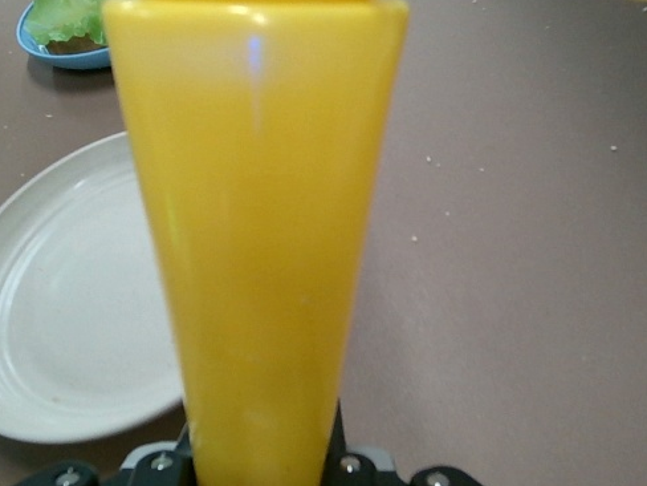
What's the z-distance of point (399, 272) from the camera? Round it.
around 26 centimetres
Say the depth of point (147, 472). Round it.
around 11 centimetres
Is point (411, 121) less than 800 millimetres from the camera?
yes
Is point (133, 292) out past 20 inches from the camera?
no
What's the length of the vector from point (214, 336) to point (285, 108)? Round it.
around 4 centimetres
